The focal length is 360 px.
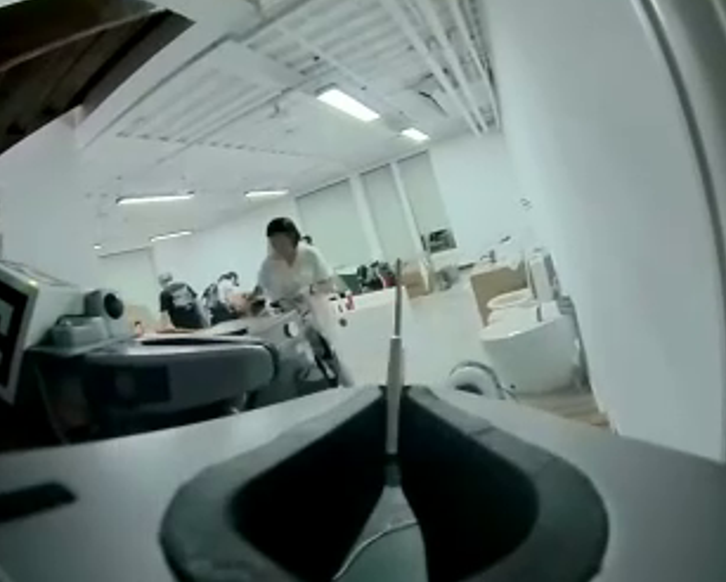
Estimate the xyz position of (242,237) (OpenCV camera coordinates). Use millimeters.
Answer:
(-1337, -557, 3867)

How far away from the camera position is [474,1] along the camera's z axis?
179.5 centimetres

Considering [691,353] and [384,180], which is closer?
[691,353]

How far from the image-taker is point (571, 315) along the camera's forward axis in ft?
6.740

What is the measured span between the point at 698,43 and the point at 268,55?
2.744 m

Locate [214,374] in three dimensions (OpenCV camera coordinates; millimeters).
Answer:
(-88, 51, 210)

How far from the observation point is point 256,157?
3.420 metres

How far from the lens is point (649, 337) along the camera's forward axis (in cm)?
60.2

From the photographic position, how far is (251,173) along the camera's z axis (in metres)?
3.534

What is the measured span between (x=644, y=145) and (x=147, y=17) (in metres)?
2.236

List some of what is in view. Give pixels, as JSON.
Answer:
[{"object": "key blade", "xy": [393, 393]}]

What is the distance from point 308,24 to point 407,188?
2.304 meters

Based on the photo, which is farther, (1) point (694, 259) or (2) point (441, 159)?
(2) point (441, 159)

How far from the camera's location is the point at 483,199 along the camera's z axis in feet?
12.589

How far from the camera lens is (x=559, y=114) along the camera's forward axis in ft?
2.852

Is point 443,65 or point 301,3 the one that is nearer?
point 301,3

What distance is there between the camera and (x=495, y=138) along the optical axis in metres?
3.641

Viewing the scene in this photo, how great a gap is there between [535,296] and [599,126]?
248.1 cm
